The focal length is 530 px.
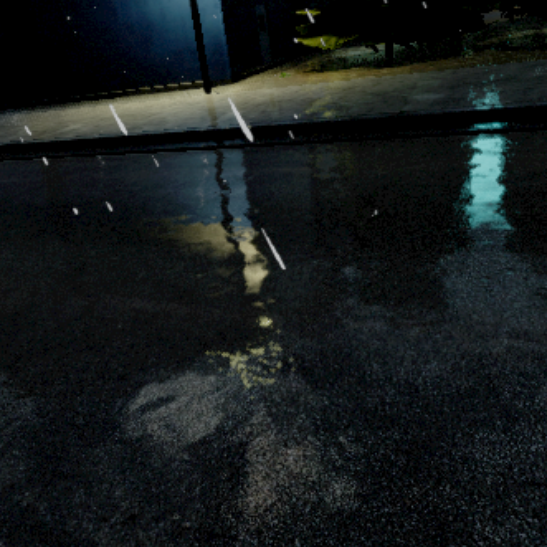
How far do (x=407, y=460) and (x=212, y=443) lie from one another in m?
0.94

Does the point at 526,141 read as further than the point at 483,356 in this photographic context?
Yes

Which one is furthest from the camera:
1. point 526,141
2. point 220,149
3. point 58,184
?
point 220,149

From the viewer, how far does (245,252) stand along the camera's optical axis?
494 cm

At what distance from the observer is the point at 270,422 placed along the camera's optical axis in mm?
2929

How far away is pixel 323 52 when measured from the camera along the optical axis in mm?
26623

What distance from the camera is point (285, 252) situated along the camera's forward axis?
4.84 metres

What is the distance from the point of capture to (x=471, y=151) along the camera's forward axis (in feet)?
23.0

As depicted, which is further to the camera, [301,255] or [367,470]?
[301,255]

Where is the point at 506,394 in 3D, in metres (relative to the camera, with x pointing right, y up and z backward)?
(1.17, -0.59, -2.95)

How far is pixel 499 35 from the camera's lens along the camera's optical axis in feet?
68.1

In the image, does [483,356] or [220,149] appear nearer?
[483,356]

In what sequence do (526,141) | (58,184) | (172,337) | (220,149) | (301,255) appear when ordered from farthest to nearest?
(220,149), (58,184), (526,141), (301,255), (172,337)

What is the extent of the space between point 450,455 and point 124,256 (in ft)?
11.7

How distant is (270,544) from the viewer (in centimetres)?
231

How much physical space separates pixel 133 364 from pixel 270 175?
4206 mm

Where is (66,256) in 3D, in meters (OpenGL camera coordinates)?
(-2.16, 0.19, -5.36)

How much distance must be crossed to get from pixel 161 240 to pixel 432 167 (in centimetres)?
345

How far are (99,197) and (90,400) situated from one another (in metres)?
4.64

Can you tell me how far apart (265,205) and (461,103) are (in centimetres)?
454

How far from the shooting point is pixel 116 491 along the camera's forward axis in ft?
8.58

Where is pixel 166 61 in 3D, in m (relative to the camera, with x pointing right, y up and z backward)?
(-4.13, 8.13, -19.04)

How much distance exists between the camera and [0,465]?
283 centimetres
